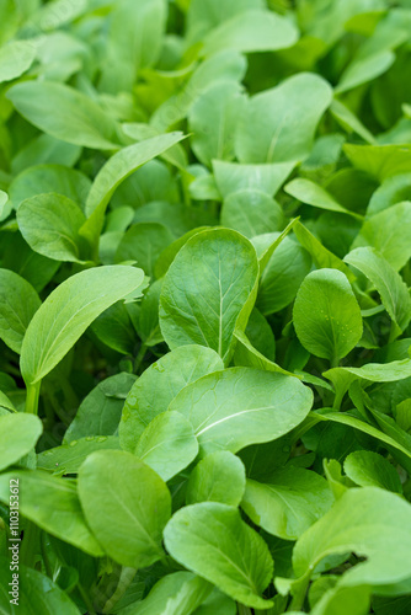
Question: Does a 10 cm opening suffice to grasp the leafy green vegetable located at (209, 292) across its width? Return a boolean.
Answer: true

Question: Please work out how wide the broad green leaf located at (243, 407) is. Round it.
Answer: approximately 5 cm

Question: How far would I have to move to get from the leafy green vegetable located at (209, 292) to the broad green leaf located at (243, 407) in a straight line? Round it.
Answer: approximately 9 cm

